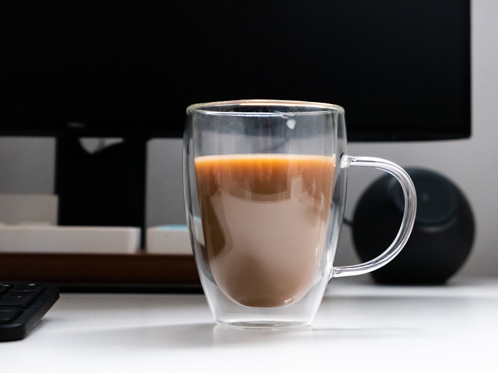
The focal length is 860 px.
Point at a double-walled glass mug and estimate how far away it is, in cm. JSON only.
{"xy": [273, 206], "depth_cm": 44.9}
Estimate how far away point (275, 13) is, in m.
0.672
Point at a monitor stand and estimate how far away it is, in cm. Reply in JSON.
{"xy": [102, 183], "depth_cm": 69.7}
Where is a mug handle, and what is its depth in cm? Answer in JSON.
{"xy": [404, 221], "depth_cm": 47.5}
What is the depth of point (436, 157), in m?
0.877
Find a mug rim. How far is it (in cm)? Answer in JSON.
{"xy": [261, 103], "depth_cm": 46.4}
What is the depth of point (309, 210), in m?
0.457
